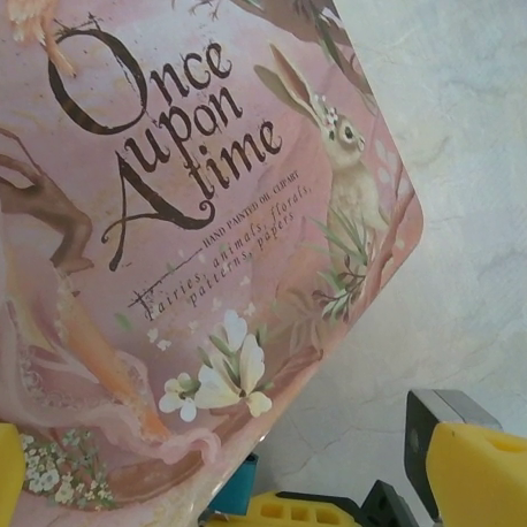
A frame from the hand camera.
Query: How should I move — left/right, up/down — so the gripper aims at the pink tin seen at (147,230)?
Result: 2.0 centimetres left; 3.2 centimetres up
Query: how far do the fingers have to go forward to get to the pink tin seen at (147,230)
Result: 4.2 centimetres
